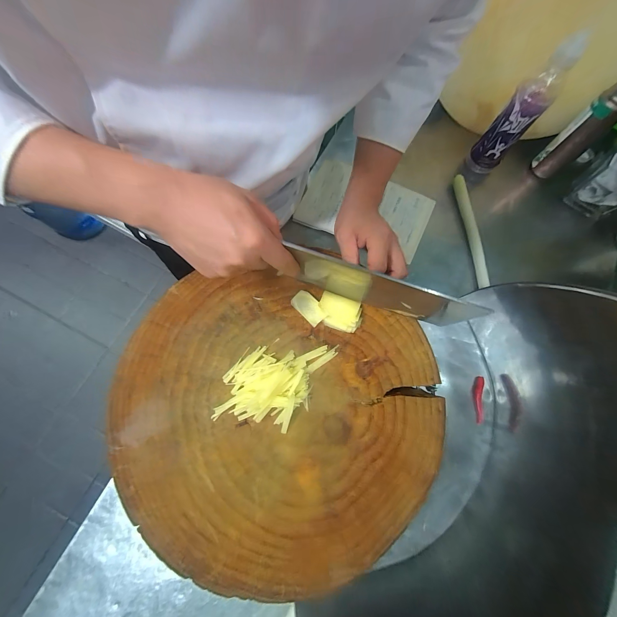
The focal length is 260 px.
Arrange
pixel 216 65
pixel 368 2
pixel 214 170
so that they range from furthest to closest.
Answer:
pixel 214 170 → pixel 216 65 → pixel 368 2

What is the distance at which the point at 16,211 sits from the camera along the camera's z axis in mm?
1343

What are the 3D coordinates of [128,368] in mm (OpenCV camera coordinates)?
(-227, 76, 328)

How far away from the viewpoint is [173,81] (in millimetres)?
209

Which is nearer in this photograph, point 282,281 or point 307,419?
point 307,419

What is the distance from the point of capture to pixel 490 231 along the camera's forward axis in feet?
2.07

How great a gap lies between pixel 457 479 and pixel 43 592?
2.013 ft

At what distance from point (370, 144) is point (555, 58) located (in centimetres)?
36.5

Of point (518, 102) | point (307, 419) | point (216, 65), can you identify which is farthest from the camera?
point (518, 102)

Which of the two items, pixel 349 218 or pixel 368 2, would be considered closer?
pixel 368 2

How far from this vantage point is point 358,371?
13.52 inches

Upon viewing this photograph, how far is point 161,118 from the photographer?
0.22m

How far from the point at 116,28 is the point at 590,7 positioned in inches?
26.63

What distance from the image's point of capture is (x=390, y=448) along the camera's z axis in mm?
314

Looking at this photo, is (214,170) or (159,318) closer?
(214,170)

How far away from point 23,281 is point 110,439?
159.4 cm

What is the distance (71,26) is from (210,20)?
0.278ft

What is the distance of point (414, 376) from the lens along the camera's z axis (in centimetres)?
34.1

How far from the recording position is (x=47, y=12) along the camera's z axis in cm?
15.1

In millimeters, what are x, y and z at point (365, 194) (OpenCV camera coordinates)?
(74, -148, 339)

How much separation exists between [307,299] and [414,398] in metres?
0.19

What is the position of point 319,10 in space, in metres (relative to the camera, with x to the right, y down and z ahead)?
(0.007, -0.193, 0.168)

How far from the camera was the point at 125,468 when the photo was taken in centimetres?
29.6
